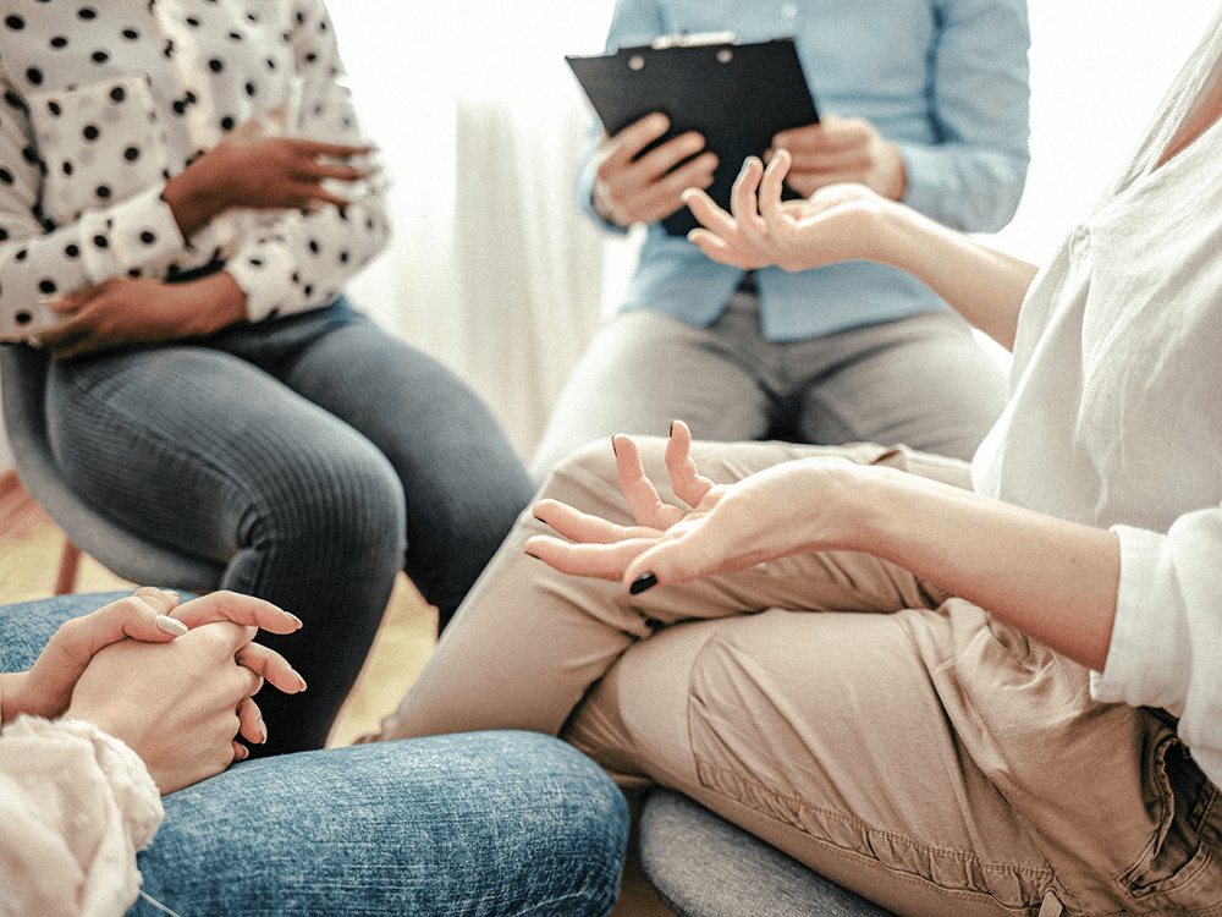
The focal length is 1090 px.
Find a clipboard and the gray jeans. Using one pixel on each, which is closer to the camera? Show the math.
Clipboard: at (702, 97), depth ≈ 103.8 cm
Gray jeans: at (781, 385), depth ≈ 125.0 cm
Depths: 103.8 < 125.0
Answer: clipboard
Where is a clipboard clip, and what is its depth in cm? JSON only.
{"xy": [693, 39], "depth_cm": 100.3}
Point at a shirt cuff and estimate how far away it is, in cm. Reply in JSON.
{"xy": [1141, 629], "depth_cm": 62.5}
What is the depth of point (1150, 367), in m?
0.658
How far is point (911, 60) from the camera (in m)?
1.272
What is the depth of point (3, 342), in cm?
78.8
